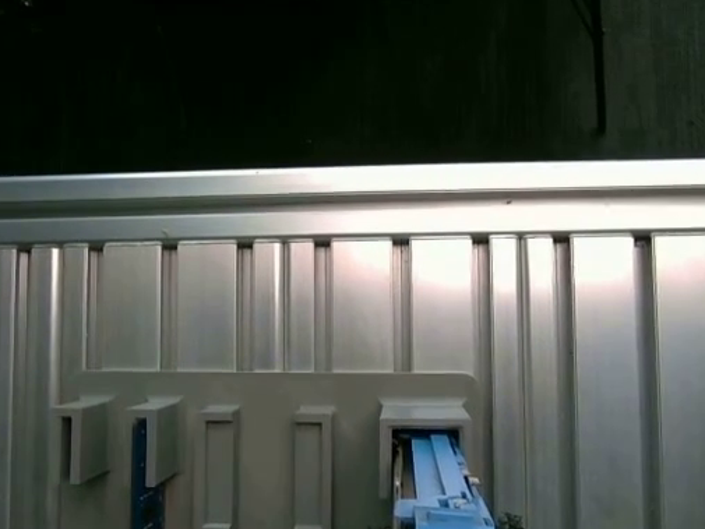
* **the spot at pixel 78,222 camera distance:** 11.1 inches.
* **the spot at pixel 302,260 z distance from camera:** 10.8 inches.
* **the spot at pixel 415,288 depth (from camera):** 10.6 inches.
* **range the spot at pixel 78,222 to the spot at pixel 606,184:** 10.3 inches.
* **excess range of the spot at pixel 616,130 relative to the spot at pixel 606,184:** 29.3 inches.
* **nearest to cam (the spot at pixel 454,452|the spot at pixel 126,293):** The spot at pixel 454,452.
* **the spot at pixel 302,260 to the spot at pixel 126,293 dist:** 3.5 inches.
